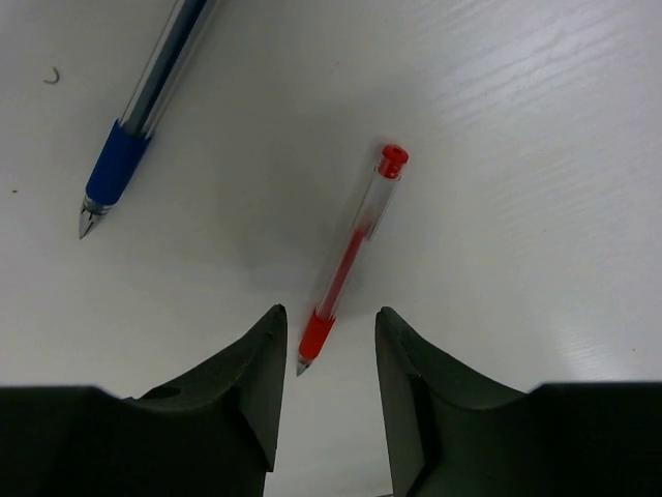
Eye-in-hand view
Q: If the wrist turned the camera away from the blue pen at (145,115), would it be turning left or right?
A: right
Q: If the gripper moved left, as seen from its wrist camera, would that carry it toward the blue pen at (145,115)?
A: yes
